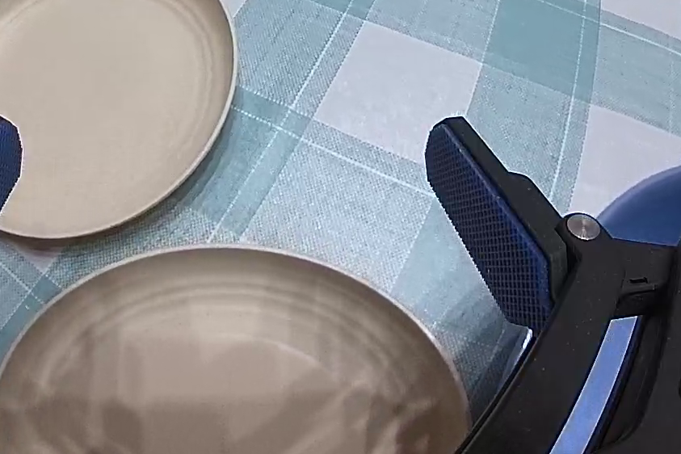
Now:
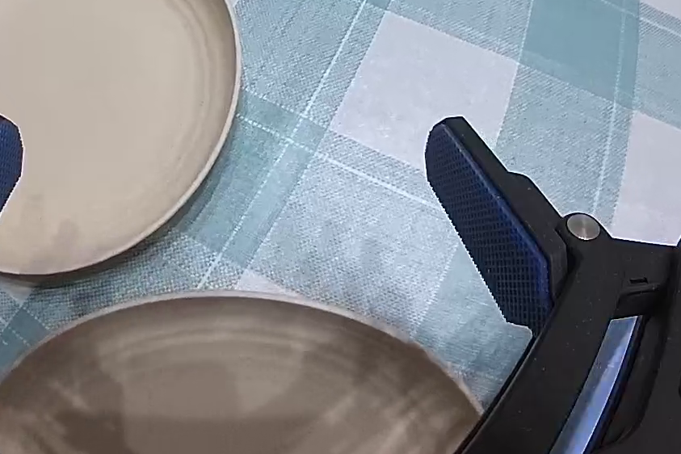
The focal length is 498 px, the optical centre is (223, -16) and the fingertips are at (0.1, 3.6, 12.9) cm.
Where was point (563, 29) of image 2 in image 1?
[525, 34]
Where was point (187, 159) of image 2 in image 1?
[189, 143]
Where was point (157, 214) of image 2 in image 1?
[161, 189]
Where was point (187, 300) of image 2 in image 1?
[187, 250]
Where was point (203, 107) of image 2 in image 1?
[204, 100]
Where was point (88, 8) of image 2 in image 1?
[106, 19]
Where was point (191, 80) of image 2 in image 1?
[193, 78]
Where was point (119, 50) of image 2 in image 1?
[133, 54]
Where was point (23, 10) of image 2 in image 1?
[49, 21]
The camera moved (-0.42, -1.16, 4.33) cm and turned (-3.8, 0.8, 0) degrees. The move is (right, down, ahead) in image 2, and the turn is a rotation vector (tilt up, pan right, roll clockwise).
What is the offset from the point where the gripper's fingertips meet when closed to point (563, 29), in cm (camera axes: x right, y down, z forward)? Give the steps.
In image 1: (525, 34)
Lens distortion: too large to triangulate
Estimated depth ≈ 22.3 cm
Right of the camera ≈ 18.4 cm
Down from the camera ≈ 2.5 cm
Offset = (right, down, depth) - fingertips = (18.4, 2.5, 22.3) - (0.1, 3.6, 12.9) = (18.3, -1.1, 9.4) cm
Between the fingers? no
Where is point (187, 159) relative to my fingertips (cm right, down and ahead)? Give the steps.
In image 1: (189, 143)
Lens distortion: small
With the camera's turn undone = (189, 143) rotated by (3.8, -0.8, 0) degrees = (183, 107)
Parallax in y = 107 - 159 = -52 px
Pixels from centre = 107 - (-16) = 123 px
Depth = (focal length × move down - pixels from centre × move ahead) / parallax = (498 × (-1.16) - 123 × 4.33) / (-52) = (-577.68 - 532.59) / (-52) = -1110.27 / (-52) = 21.4 cm
Right of the camera ≈ -1.6 cm
Down from the camera ≈ 7.9 cm
Offset = (right, down, depth) - fingertips = (-1.6, 7.9, 21.4) - (0.1, 3.6, 12.9) = (-1.7, 4.3, 8.5) cm
Between the fingers? no
